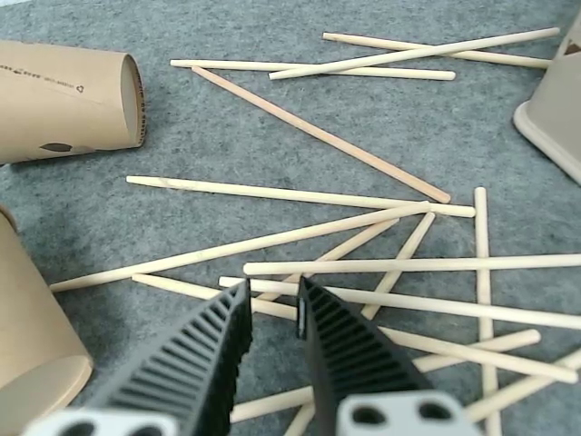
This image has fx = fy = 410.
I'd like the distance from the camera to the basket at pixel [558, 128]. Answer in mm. 217 mm.
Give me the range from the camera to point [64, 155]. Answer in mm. 235 mm.
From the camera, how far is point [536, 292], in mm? 186 mm.
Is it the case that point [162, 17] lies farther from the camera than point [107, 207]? Yes.
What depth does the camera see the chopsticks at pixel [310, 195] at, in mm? 215 mm.
